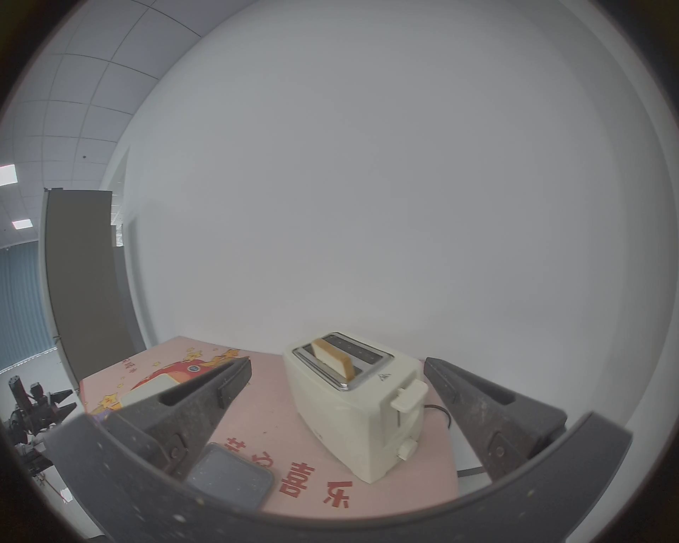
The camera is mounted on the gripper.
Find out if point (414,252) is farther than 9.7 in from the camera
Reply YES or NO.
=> YES.
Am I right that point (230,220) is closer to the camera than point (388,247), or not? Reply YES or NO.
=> NO.
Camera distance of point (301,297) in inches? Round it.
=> Approx. 20 in.
